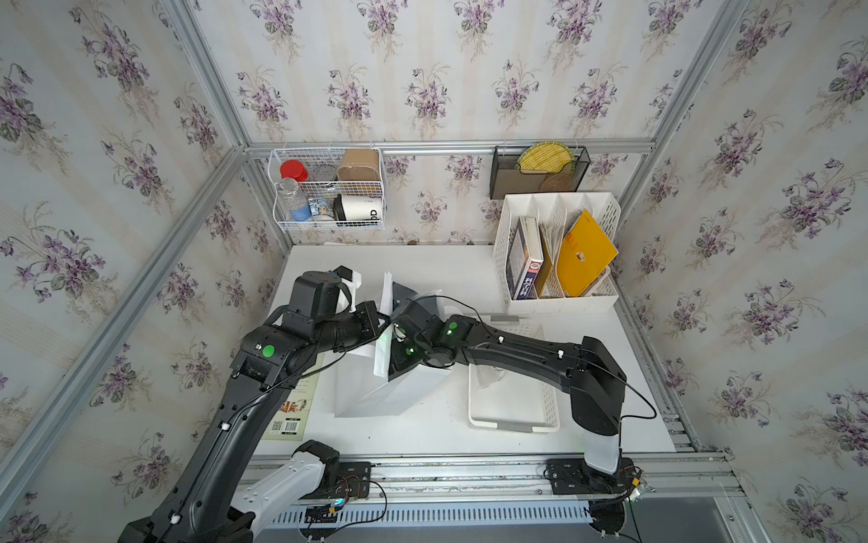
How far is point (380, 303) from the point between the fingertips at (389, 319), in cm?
3.6
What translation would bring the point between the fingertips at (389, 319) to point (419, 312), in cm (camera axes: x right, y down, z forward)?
6.1, -1.9, -4.3
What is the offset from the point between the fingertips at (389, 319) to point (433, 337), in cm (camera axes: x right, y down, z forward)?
8.8, 2.8, -4.2
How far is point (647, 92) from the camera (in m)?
0.870
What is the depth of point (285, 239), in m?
1.214
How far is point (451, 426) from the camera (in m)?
0.827
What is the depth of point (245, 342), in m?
0.426
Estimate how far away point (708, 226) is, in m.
0.842
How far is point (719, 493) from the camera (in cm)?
73.4
